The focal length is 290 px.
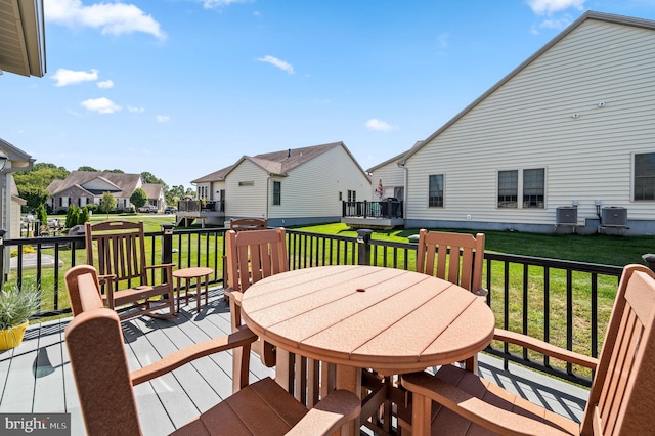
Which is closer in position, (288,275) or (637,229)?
(288,275)

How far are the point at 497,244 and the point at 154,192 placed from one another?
200 ft

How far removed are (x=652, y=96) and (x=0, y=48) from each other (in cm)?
1346

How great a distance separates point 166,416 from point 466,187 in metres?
11.4

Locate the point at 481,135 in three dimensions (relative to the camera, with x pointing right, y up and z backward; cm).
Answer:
(570, 305, -1088)

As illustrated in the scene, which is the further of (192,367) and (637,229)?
(637,229)

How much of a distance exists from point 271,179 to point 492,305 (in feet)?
45.6

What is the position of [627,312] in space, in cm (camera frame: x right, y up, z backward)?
(96, -30, -94)

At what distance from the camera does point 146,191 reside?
55.0m

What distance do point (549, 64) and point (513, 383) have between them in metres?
11.3

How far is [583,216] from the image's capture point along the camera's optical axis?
895 centimetres

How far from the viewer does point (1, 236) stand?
3.01m

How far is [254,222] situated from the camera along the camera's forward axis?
4637 millimetres

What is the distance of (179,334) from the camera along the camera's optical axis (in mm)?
3090

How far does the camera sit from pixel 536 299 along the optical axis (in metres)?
4.19

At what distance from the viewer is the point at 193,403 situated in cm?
201

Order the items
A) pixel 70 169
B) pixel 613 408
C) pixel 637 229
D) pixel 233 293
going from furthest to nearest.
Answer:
pixel 70 169
pixel 637 229
pixel 233 293
pixel 613 408

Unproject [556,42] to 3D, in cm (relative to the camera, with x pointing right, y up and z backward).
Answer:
(738, 566, -948)

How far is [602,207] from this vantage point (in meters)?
8.62

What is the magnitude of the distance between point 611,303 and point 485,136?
27.2 feet

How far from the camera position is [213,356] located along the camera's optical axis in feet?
8.65

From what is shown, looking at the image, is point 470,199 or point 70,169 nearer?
point 470,199

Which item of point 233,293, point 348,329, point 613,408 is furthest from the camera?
point 233,293
